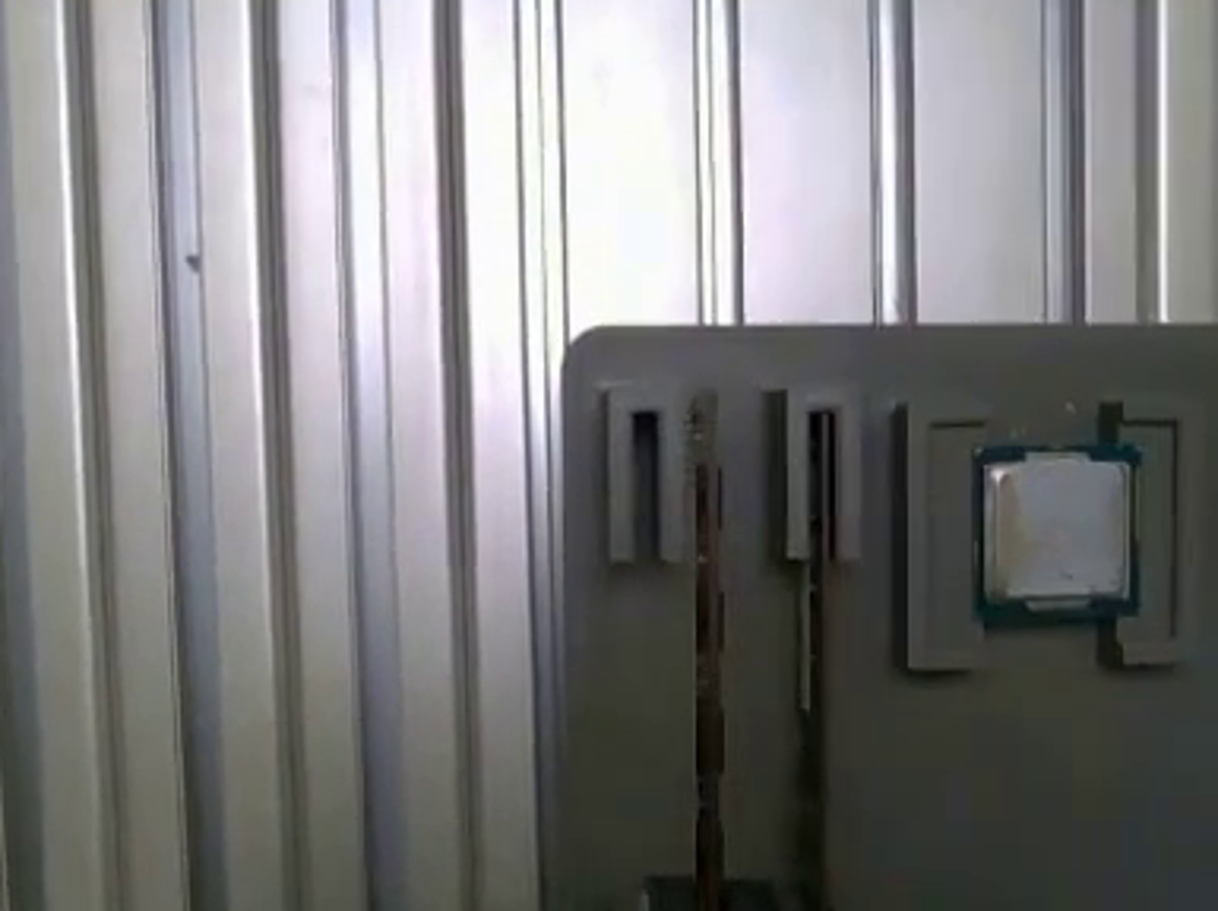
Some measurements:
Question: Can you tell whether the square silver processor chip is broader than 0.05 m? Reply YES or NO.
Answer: NO

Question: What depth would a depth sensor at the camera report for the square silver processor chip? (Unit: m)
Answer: 0.263 m

